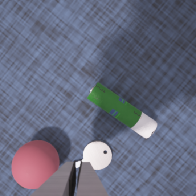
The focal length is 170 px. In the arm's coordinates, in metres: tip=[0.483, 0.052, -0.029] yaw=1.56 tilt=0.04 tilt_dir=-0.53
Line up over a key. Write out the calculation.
Key: at (96, 155)
Going straight down, the gripper lands at: (83, 149)
Offset right in the picture ≈ 0.013 m
Offset up in the picture ≈ -0.004 m
Picture right, in the arm's axes = (cos(yaw), sin(yaw)) = (cos(1.56), sin(1.56)) = (0.011, 1.000)
Picture up, in the arm's axes = (-sin(yaw), cos(yaw)) = (-1.000, 0.011)
Move = offset right × picture right + offset up × picture up = 0.013 × (0.011, 1.000) + (-0.004) × (-1.000, 0.011) = (0.004, 0.013) m
New position = tip + move = (0.483, 0.052) + (0.004, 0.013) = (0.487, 0.065) m
Distance to move = √(0.004² + 0.013²) = 0.014 m
Lined up already (within 0.02 m)? 0.014 < 0.02, so yes
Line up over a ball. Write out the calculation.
Ball: at (35, 163)
Going straight down, the gripper lands at: (83, 149)
Offset right in the picture ≈ -0.035 m
Offset up in the picture ≈ 0.002 m
Picture right, in the arm's axes = (cos(yaw), sin(yaw)) = (cos(1.56), sin(1.56)) = (0.011, 1.000)
Picture up, in the arm's axes = (-sin(yaw), cos(yaw)) = (-1.000, 0.011)
Move = offset right × picture right + offset up × picture up = -0.035 × (0.011, 1.000) + 0.002 × (-1.000, 0.011) = (-0.002, -0.035) m
New position = tip + move = (0.483, 0.052) + (-0.002, -0.035) = (0.481, 0.017) m
Distance to move = √((-0.002)² + (-0.035)²) = 0.035 m
Lined up already (within 0.02 m)? 0.035 ≥ 0.02, so no
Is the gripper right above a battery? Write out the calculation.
Battery: at (122, 110)
Going straight down, the gripper lands at: (83, 149)
Offset right in the picture ≈ 0.036 m
Offset up in the picture ≈ 0.040 m
Picture right, in the arm's axes = (cos(yaw), sin(yaw)) = (cos(1.56), sin(1.56)) = (0.011, 1.000)
Picture up, in the arm's axes = (-sin(yaw), cos(yaw)) = (-1.000, 0.011)
Move = offset right × picture right + offset up × picture up = 0.036 × (0.011, 1.000) + 0.040 × (-1.000, 0.011) = (-0.040, 0.036) m
New position = tip + move = (0.483, 0.052) + (-0.040, 0.036) = (0.443, 0.088) m
Distance to move = √((-0.040)² + 0.036²) = 0.054 m
Lined up (within 0.02 m)? 0.054 ≥ 0.02, so no
